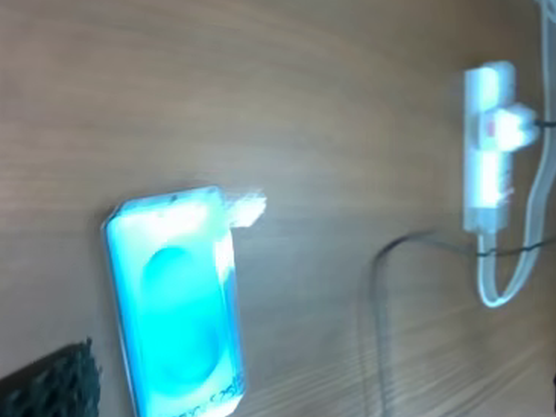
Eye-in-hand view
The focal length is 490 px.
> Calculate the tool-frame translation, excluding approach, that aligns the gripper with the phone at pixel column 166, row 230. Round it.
4 inches to the left / 3 inches down.
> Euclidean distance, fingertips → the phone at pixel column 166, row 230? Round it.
9 inches.
